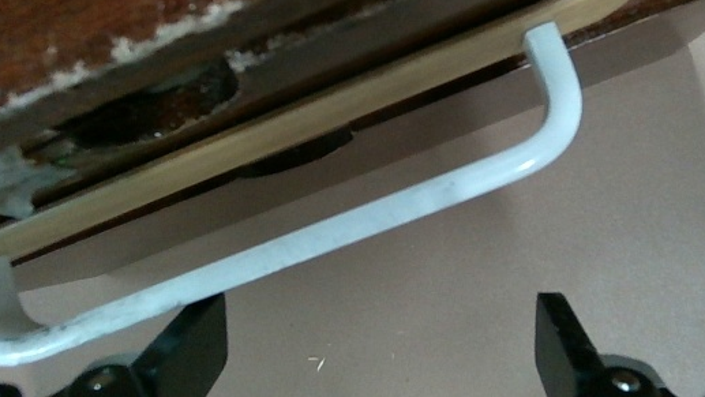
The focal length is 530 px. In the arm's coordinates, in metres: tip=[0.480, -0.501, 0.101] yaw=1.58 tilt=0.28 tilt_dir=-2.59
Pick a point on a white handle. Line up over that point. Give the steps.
White handle: pixel (7, 339)
Spot straight below the gripper: (426, 271)
Gap right in the picture ≈ -0.078 m
Gap up in the picture ≈ 0.006 m (measured parallel to the ground, though from here the point appears below the landing spot)
Picture right, in the arm's axes = (cos(yaw), sin(yaw)) = (cos(1.58), sin(1.58)) = (-0.009, 1.000)
Picture up, in the arm's axes = (-sin(yaw), cos(yaw)) = (-1.000, -0.009)
Move = gap right × picture right + gap up × picture up = -0.078 × (-0.009, 1.000) + 0.006 × (-1.000, -0.009) = (-0.005, -0.078) m
Goal = tip + move = (0.480, -0.501) + (-0.005, -0.078) = (0.475, -0.579) m
Length of the move = √((-0.005)² + (-0.078)²) = 0.078 m
Lined up to begin with (within 0.02 m)? 0.078 ≥ 0.02, so no
